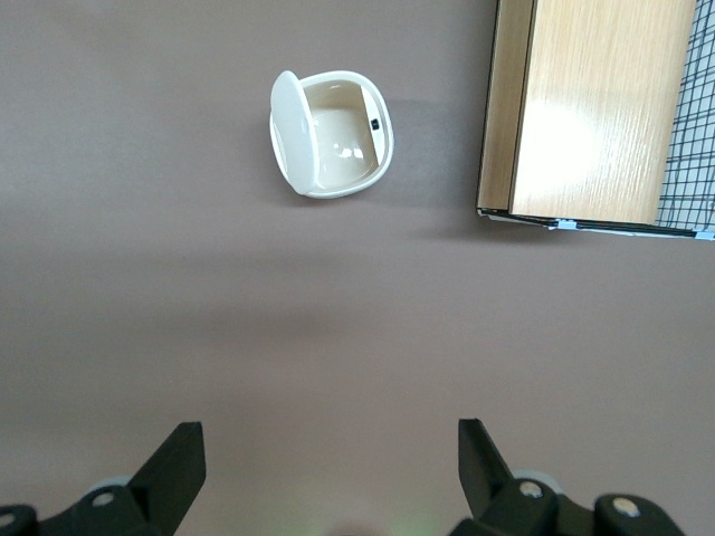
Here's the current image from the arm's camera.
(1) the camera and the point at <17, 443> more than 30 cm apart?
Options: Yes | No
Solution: Yes
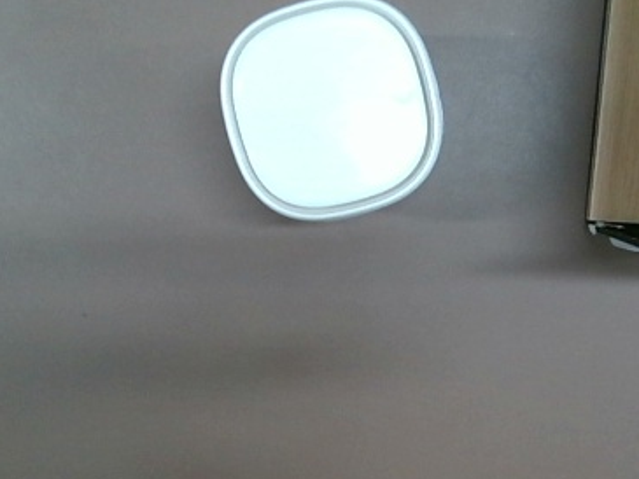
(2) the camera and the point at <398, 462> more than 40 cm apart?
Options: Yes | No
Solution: Yes
